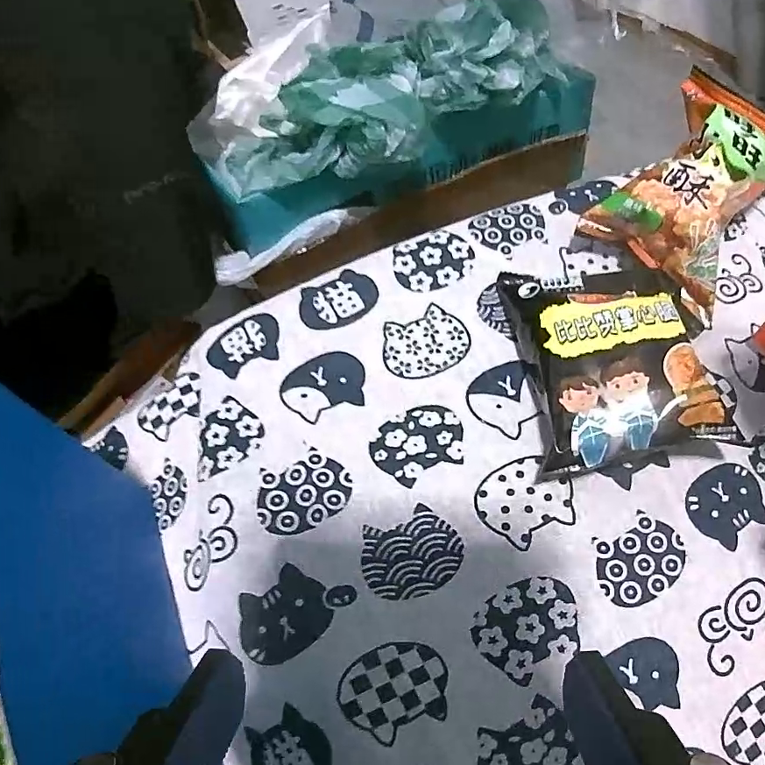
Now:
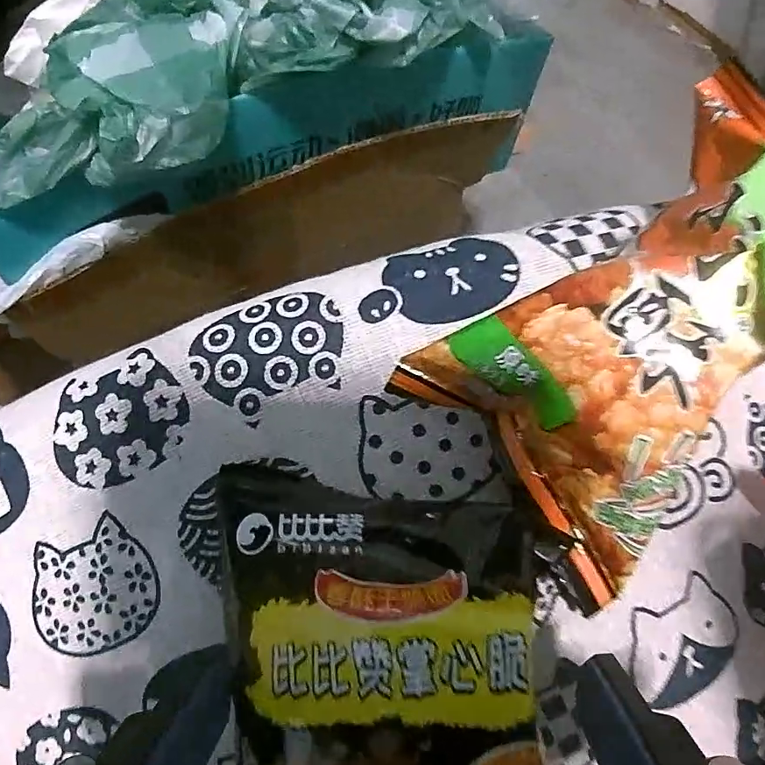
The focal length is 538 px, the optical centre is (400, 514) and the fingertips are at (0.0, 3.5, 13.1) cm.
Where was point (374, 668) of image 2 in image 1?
[606, 323]
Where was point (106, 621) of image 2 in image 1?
[437, 357]
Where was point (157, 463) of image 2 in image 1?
[460, 277]
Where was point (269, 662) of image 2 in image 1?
[554, 330]
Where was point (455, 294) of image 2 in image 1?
[591, 199]
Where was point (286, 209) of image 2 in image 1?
[447, 207]
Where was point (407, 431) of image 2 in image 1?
[585, 262]
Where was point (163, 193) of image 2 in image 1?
[372, 191]
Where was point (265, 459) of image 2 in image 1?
[520, 273]
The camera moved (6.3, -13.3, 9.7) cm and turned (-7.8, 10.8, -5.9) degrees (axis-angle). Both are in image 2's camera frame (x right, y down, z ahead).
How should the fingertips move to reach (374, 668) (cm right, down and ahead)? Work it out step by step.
Match in image 1: (606, 323)
Lens distortion: too large to triangulate
Depth by eye ≈ 10.9 cm
Right of the camera = (x - centre x) · depth / focal length = (374 - 400) · 10.9 / 538 = -0.5 cm
Down from the camera = (y - centre y) · depth / focal length = (668 - 514) · 10.9 / 538 = 3.1 cm
From the fingertips = (right, down, depth) - fingertips = (-0.5, 3.1, 10.9) - (0.0, 3.5, 13.1) = (-0.5, -0.4, -2.2) cm
Between the fingers? yes
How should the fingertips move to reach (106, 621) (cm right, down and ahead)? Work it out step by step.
Match in image 1: (437, 357)
Lens distortion: significant, but it mostly cancels in the depth
With the camera's turn undone = (437, 357) rotated by (7.8, -10.8, 5.9) degrees = (355, 273)
Parallax in y = 273 - 621 = -348 px
Pixels from centre = 273 - 514 = -241 px
Depth = (focal length · move down - pixels from centre · move ahead) / parallax = (538 · (-13.3) - (-241) · 9.7) / (-348) = (-7155.4 - (-2337.7)) / (-348) = -4817.7 / (-348) = 13.8 cm
Right of the camera ≈ -8.5 cm
Down from the camera ≈ 3.1 cm
From the fingertips = (right, down, depth) - fingertips = (-8.5, 3.1, 13.8) - (0.0, 3.5, 13.1) = (-8.5, -0.4, 0.7) cm
Between the fingers? no
